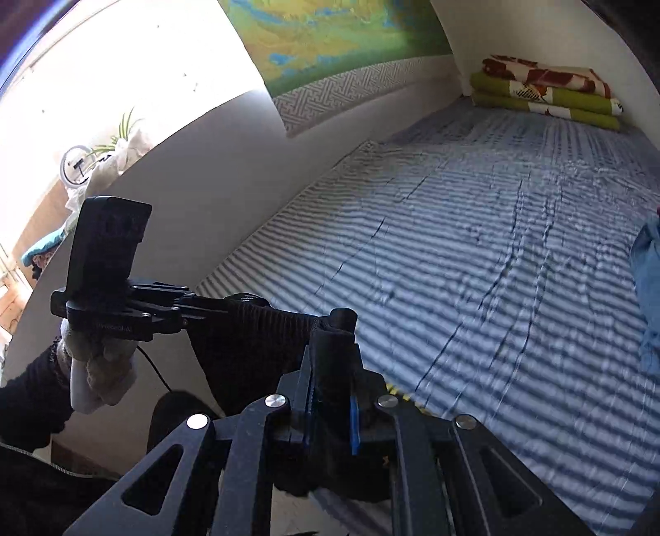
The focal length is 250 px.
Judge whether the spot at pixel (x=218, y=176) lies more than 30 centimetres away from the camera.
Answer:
Yes
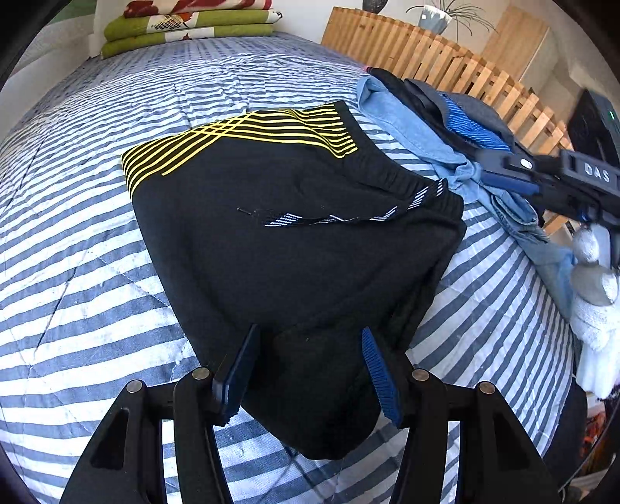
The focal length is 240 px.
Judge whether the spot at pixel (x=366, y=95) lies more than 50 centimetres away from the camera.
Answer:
No
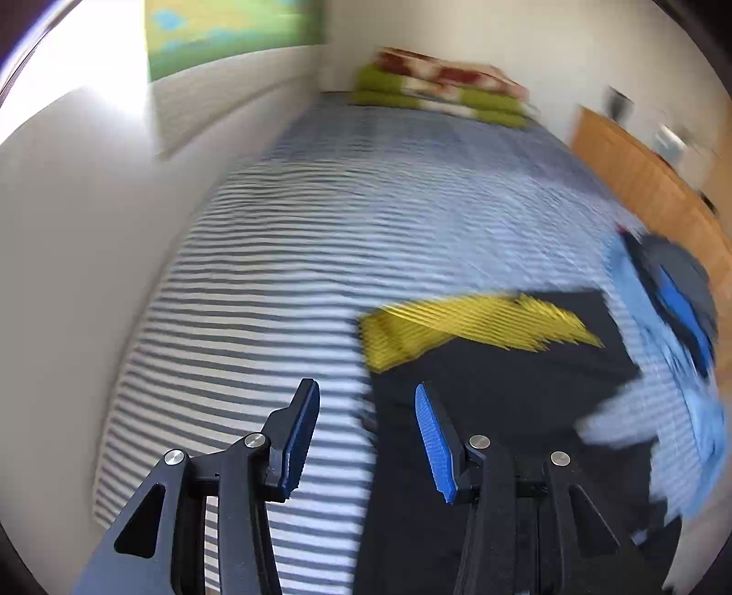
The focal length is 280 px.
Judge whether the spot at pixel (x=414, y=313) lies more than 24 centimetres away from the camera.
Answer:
Yes
